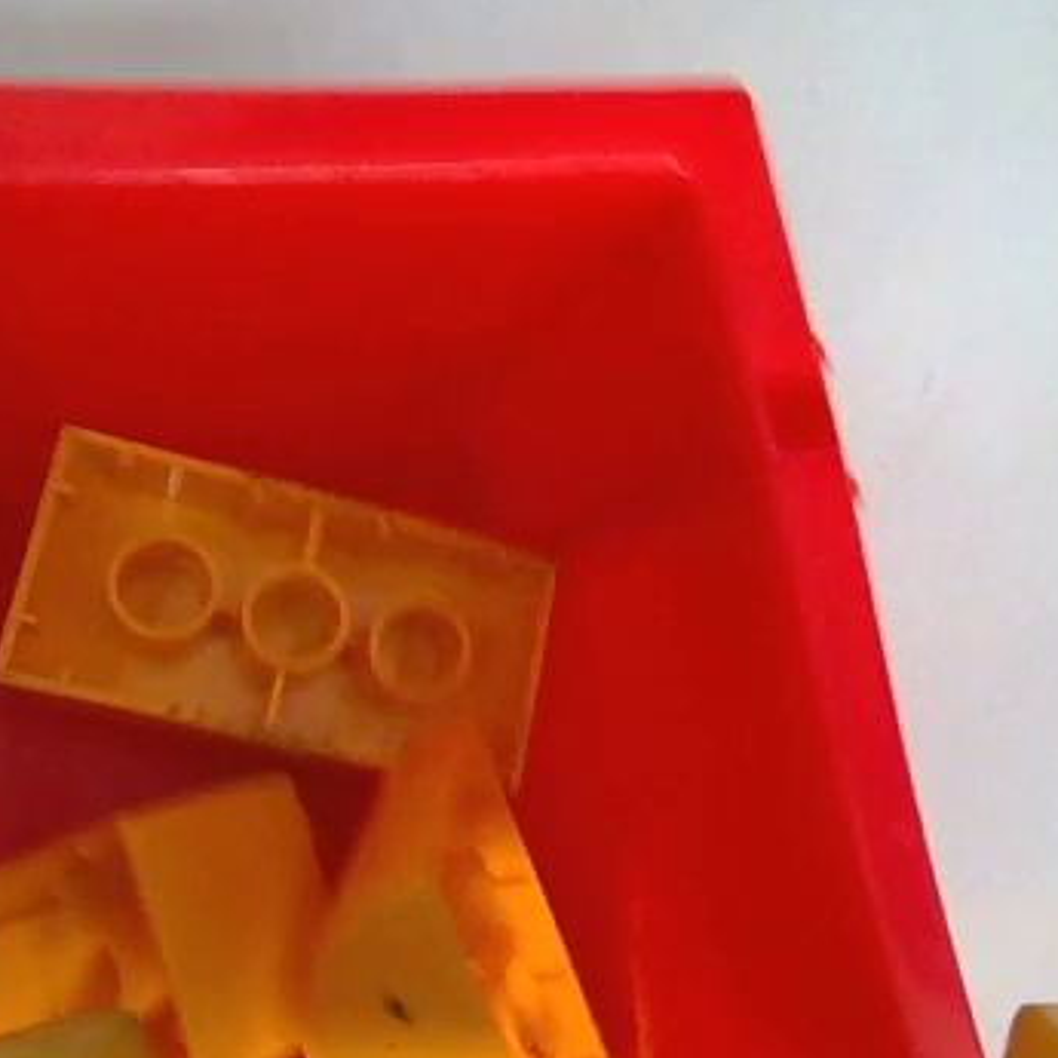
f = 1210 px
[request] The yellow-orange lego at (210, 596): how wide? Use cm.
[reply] 3.0cm
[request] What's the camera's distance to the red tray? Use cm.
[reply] 13.2cm
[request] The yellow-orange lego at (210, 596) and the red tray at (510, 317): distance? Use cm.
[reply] 4.7cm
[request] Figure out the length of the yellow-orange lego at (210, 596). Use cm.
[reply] 6.1cm
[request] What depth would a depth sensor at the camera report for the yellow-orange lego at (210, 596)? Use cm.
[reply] 14.0cm
